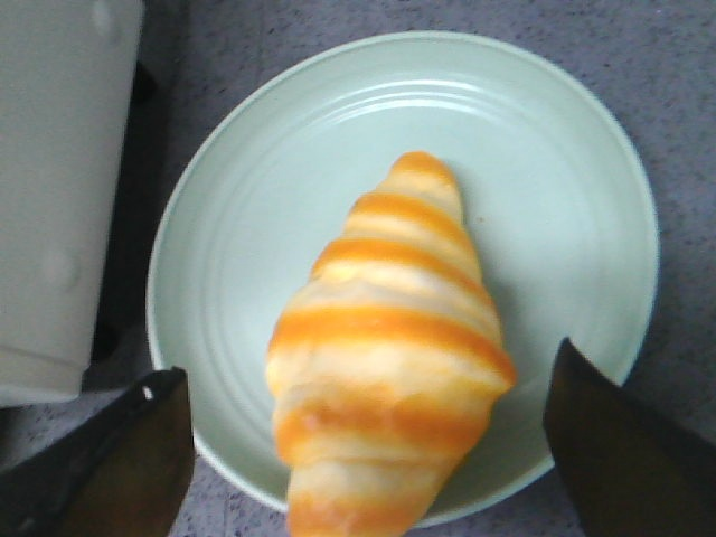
Tell me whether the pale green round plate at pixel (561, 157) needs to go down or up in the image to reach the glossy yellow-orange striped croissant-shaped bread. down
Toward which side of the frame must the pale green round plate at pixel (561, 157) be moved to get to the glossy yellow-orange striped croissant-shaped bread? Say left or right. left
